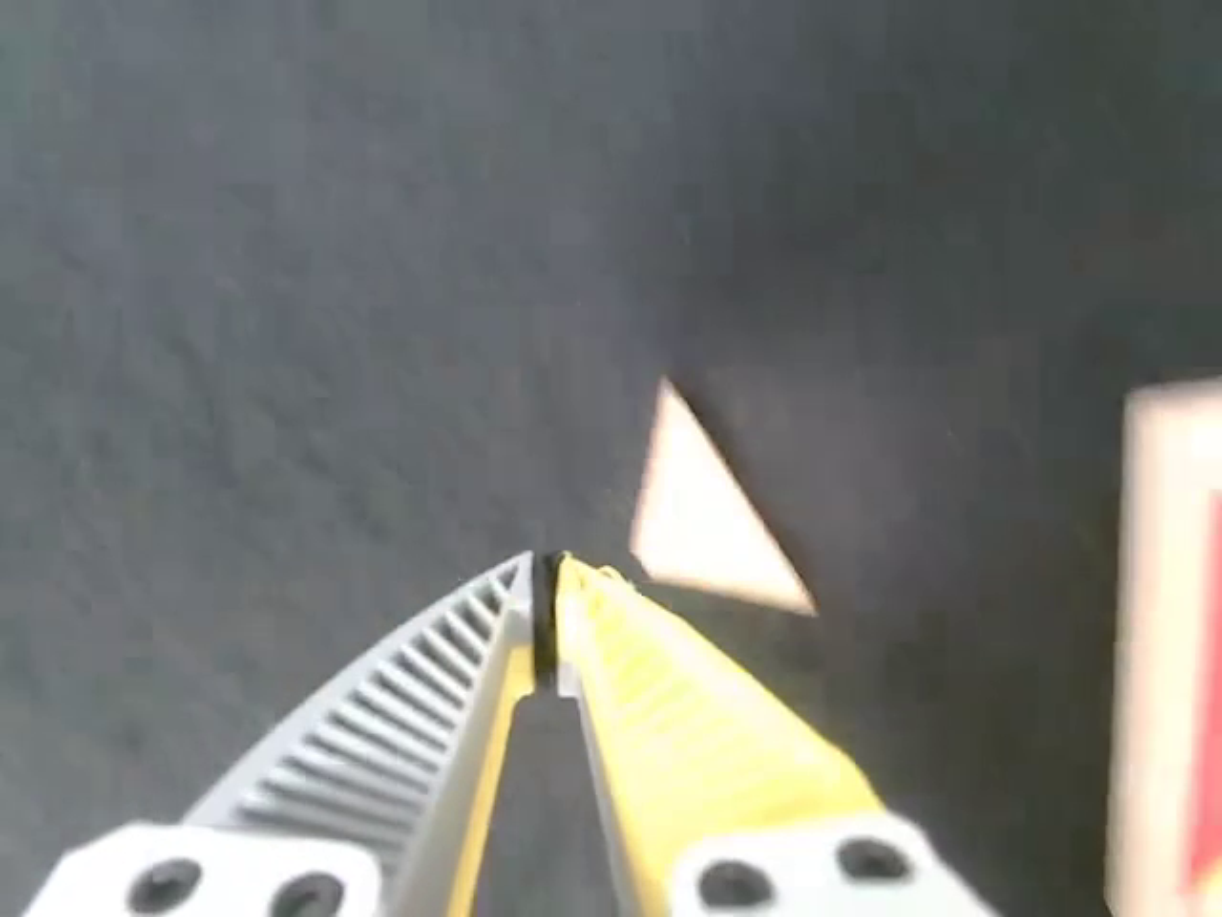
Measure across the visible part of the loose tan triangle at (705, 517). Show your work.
True size ≈ 2.5 cm
Edges: (638, 560), (743, 493)
Size in pixels = √((743 - 638)² + (560 - 493)²) = 125 px
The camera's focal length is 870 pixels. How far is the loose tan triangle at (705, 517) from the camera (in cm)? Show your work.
Depth = focal length · true size / size in pixels = 870 · 2.5 / 125 = 17.4 cm
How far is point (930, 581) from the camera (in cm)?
17.2
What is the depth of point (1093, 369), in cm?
15.9
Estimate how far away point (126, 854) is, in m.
0.071
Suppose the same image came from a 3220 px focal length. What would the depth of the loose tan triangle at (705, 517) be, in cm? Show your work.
Depth = focal length · true size / size in pixels = 3220 · 2.5 / 125 = 64.4 cm
